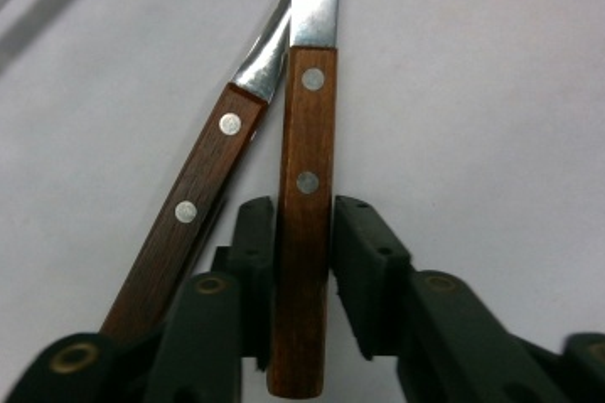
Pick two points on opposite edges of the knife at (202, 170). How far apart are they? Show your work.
True size ≈ 1.2 cm
Endpoints: (186, 162), (227, 183)
Size in the image = √((227 - 186)² + (183 - 162)²) = 46 px
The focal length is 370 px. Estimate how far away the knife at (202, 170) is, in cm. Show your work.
Distance = focal length · true size / size in the image = 370 · 1.2 / 46 = 9.7 cm
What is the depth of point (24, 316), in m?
0.110
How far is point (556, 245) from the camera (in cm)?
11.0
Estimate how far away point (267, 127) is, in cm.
10.8
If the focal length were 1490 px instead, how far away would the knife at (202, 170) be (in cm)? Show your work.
Distance = focal length · true size / size in the image = 1490 · 1.2 / 46 = 38.9 cm
